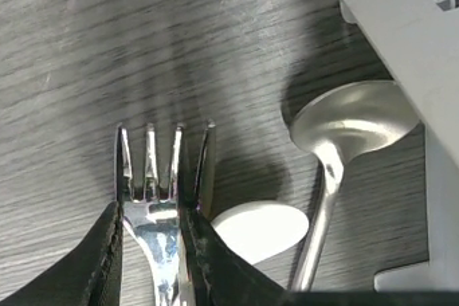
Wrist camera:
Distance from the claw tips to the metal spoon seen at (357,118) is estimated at 2.4 inches.
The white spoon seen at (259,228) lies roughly 1.2 inches from the fingertips.
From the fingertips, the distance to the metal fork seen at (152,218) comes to 0.2 inches.
